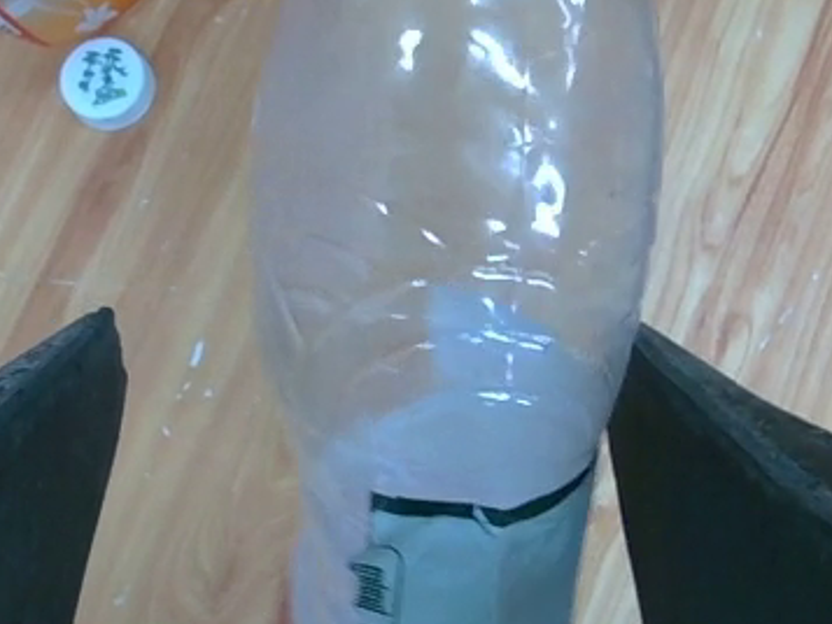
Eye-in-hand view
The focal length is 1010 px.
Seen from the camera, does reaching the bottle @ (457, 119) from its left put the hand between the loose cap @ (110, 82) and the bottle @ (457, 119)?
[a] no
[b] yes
[b] yes
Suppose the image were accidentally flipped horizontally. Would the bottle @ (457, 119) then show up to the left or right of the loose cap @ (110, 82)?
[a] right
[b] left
[b] left
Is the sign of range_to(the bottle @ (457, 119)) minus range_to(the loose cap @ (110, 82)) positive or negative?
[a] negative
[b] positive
[a] negative
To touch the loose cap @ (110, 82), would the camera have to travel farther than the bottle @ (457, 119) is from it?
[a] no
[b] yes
[b] yes
